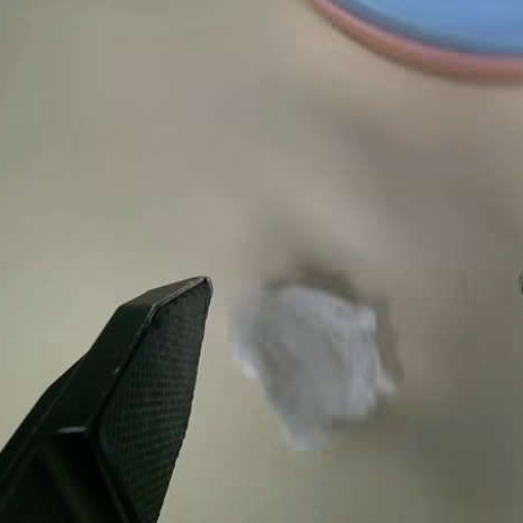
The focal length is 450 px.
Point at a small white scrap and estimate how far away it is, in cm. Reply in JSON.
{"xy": [303, 354], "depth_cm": 14.8}
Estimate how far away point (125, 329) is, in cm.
6.8
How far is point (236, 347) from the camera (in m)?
0.148
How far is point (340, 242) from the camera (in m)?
0.164
